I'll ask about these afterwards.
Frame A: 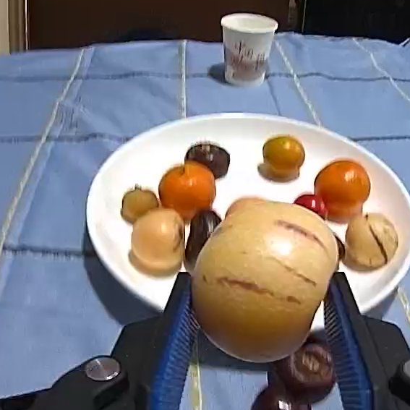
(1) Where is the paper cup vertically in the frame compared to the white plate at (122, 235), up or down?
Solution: Up
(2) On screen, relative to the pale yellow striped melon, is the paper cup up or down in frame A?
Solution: Up
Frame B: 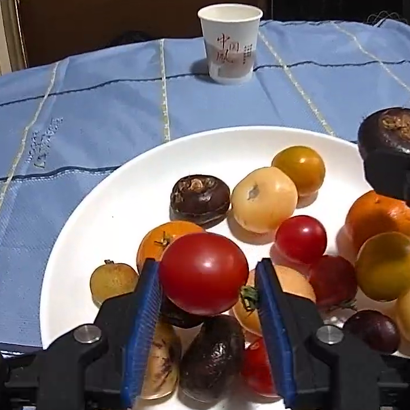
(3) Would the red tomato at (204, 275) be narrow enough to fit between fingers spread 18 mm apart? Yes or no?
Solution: No
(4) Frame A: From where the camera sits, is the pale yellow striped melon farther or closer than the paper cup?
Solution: Closer
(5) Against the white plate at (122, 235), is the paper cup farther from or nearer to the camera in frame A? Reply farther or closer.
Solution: Farther
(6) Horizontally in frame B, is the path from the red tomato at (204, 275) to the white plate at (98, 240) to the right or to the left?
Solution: Left
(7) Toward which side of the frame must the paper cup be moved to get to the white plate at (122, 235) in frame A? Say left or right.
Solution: Left
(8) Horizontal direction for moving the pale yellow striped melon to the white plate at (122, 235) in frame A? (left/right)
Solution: Left
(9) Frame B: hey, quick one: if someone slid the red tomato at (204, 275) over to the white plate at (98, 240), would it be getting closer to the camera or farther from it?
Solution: Farther
